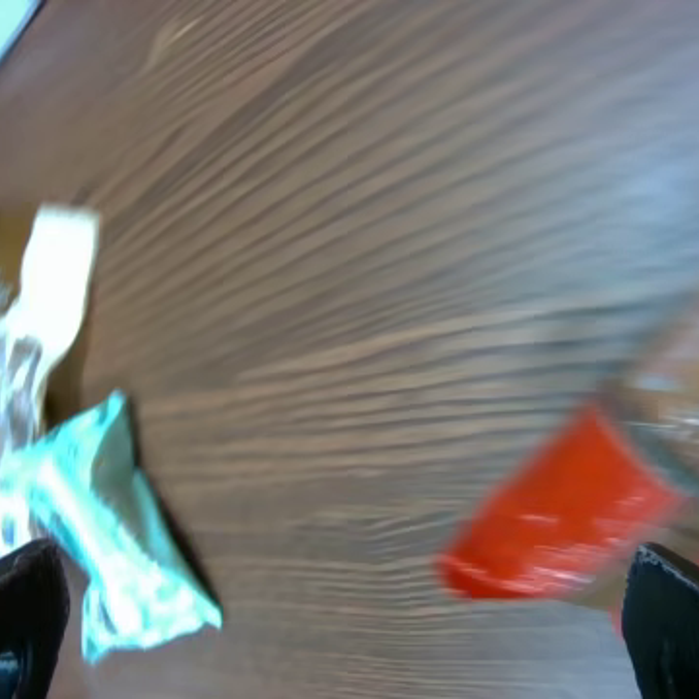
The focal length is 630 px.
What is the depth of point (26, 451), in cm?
34.6
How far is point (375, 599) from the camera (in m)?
0.268
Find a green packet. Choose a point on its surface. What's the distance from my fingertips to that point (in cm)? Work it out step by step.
Where the fingertips would meet: at (340, 577), depth ~ 9.5 cm
Green packet: at (72, 472), depth ~ 30.6 cm
Ahead = object depth - fingertip depth = 30.6 - 9.5 = 21.1 cm
Right of the fingertips ~ -13.1 cm
Down from the fingertips ~ 2.7 cm
Straight-line distance = sqrt(ahead**2 + right**2 + down**2) = sqrt(21.1**2 + (-13.1)**2 + 2.7**2) = 25.0 cm
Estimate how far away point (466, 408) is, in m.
0.235
